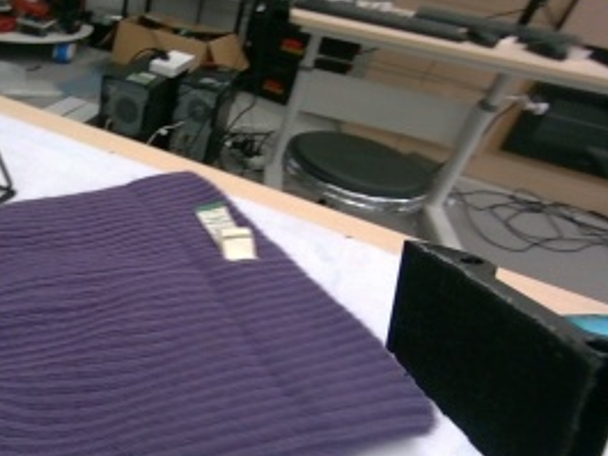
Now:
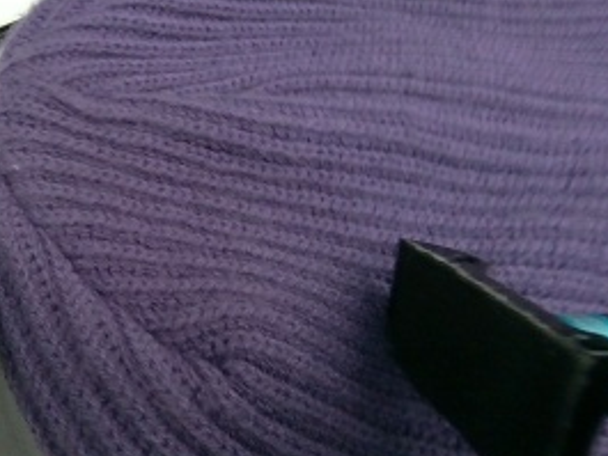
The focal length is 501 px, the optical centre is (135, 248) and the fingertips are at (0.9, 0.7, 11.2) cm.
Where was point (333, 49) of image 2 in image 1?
out of view
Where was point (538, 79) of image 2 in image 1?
[98, 262]
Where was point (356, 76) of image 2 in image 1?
[10, 286]
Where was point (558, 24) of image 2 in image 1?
[107, 238]
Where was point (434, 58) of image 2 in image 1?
[48, 268]
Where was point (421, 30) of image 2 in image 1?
[42, 257]
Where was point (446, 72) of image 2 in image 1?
[52, 273]
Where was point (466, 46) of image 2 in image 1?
[64, 259]
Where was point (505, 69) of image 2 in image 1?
[81, 265]
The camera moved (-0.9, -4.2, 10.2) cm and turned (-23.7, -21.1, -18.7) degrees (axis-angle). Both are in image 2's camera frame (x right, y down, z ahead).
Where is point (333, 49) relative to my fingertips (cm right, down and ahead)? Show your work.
Same point in image 1: out of view, so can't triangulate
Depth by eye ≈ 10.9 cm
Right of the camera = (x − centre x) × depth ÷ focal length = (333 − 135) × 10.9 ÷ 501 = 4.3 cm
Down from the camera = (y − centre y) × depth ÷ focal length = (49 − 248) × 10.9 ÷ 501 = -4.3 cm
Offset = (right, down, depth) − fingertips = (4.3, -4.3, 10.9) − (0.9, 0.7, 11.2) = (3.4, -5.0, -0.3) cm
Between the fingers? no
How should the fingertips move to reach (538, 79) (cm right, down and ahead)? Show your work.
Same point in image 1: (98, 262)
Lens distortion: small
Without the rotation = (98, 262) rotated by (23.7, 21.1, 18.7) degrees = (326, 60)
Disparity in x = 326 − 538 = -212 px
Pixels from centre = 326 − 135 = 191 px
Depth = (focal length × move right − pixels from centre × move ahead) ÷ disparity = (501 × (-0.9) − 191 × 10.2) ÷ (-212) = (-450.9 − 1948.2) ÷ (-212) = -2399.1 ÷ (-212) = 11.3 cm
Right of the camera = (x − centre x) × depth ÷ focal length = (538 − 135) × 11.3 ÷ 501 = 9.1 cm
Down from the camera = (y − centre y) × depth ÷ focal length = (79 − 248) × 11.3 ÷ 501 = -3.8 cm
Offset = (right, down, depth) − fingertips = (9.1, -3.8, 11.3) − (0.9, 0.7, 11.2) = (8.2, -4.5, 0.1) cm
Between the fingers? no
